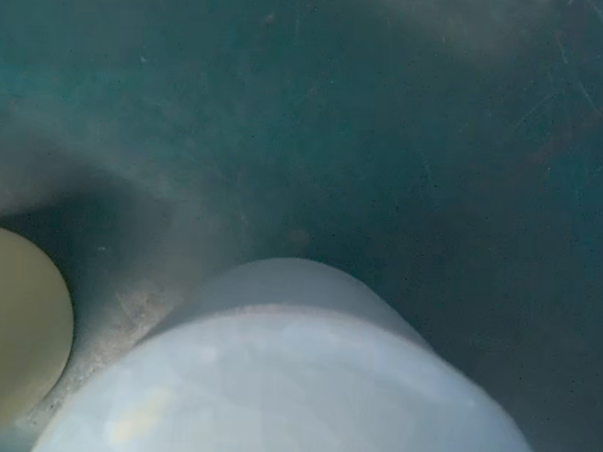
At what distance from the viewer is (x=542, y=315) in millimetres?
226

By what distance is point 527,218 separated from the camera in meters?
0.228

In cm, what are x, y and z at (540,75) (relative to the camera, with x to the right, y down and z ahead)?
(10.3, -5.9, 23.2)

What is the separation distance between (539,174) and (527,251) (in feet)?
0.104

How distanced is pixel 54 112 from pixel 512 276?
0.211 meters

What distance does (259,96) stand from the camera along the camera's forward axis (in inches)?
8.56

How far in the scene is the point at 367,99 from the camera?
0.223 meters

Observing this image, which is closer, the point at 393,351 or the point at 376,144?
the point at 393,351

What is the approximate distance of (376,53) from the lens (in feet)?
0.736

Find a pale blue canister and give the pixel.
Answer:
(286, 419)

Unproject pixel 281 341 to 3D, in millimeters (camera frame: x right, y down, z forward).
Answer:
(-3, 14, 63)

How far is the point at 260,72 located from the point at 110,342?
12.7cm

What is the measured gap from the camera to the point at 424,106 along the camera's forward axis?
8.87 inches

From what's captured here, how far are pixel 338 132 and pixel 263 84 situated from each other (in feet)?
0.124

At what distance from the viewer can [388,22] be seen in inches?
8.88

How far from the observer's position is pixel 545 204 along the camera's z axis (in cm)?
22.9

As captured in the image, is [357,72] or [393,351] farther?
[357,72]

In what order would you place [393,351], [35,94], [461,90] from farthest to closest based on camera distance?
1. [461,90]
2. [35,94]
3. [393,351]
